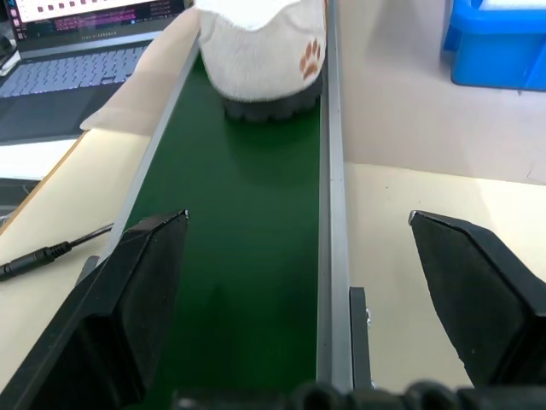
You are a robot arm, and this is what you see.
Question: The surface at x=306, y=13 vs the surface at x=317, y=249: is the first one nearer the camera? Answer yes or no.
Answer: no

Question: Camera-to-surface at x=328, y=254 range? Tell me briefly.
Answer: Close to 4.3 inches.

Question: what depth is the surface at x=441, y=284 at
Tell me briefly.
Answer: About 3.4 inches.

